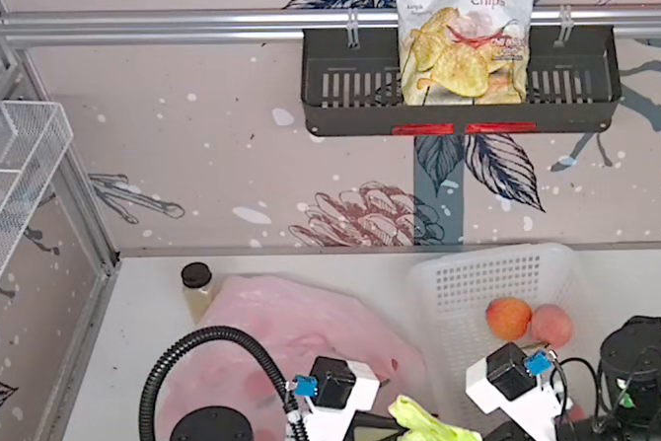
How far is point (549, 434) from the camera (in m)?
0.546
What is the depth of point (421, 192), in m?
1.208
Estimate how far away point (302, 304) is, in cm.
109.3
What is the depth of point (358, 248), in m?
1.275
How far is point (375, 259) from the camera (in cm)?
127.4
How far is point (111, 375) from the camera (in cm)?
107.9
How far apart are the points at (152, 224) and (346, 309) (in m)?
0.401
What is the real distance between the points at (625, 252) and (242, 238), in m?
0.665
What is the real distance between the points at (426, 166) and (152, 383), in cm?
78.9
